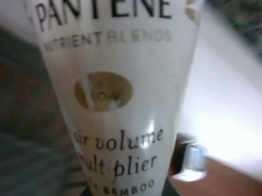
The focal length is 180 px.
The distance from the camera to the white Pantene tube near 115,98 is 64 millimeters.
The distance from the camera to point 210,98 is 481 millimeters.
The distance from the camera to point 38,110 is 445 millimeters.
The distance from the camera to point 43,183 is 374 millimeters.
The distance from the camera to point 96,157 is 68 millimeters.
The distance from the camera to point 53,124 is 455 millimeters.
